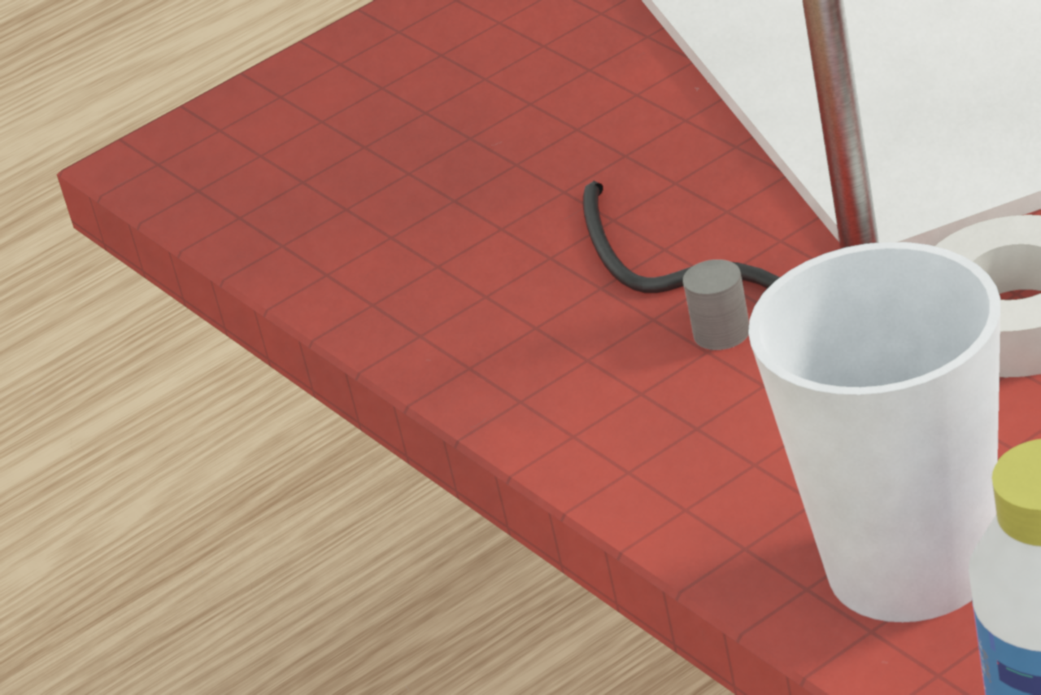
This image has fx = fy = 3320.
### please estimate depth for the cap at pixel (716,304)
The cap at pixel (716,304) sits about 112.4 centimetres away.

### What's the depth of the cup at pixel (895,442) in this frame?
The cup at pixel (895,442) sits about 95.6 centimetres away.

### Along the viewing direction, how far away is the surface at (1030,433)?
Close to 106.9 centimetres.

### how far away is the surface at (819,446) from the camera in this shot
Close to 96.6 centimetres.

